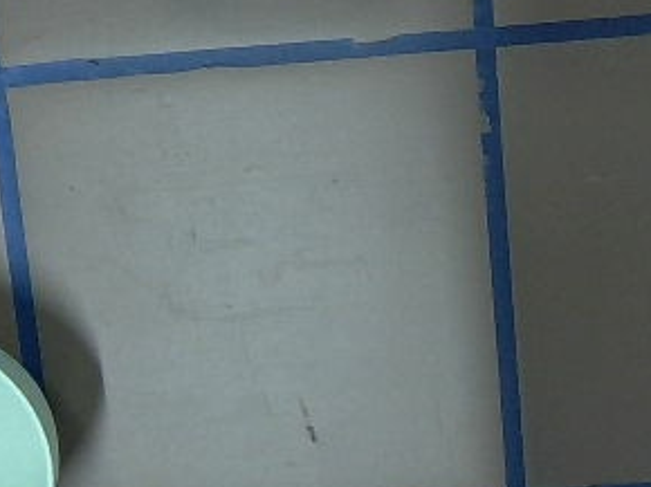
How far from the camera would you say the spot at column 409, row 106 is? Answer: 505mm
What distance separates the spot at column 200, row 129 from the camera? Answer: 515mm
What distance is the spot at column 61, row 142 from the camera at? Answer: 522mm
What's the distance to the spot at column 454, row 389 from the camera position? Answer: 538mm
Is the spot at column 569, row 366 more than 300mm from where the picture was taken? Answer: yes
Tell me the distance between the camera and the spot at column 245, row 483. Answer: 558mm
